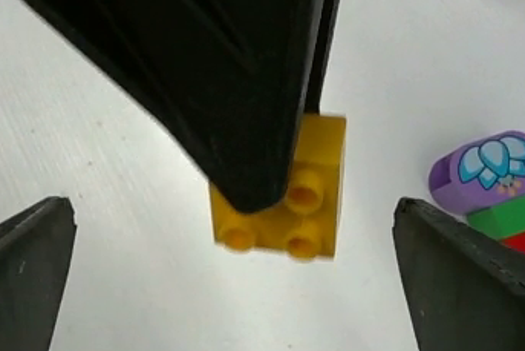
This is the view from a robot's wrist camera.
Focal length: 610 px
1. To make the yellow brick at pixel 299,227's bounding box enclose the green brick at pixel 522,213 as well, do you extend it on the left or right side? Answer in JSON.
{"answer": "right"}
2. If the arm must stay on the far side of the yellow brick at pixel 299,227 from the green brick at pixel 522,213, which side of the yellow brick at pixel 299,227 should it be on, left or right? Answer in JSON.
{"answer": "left"}
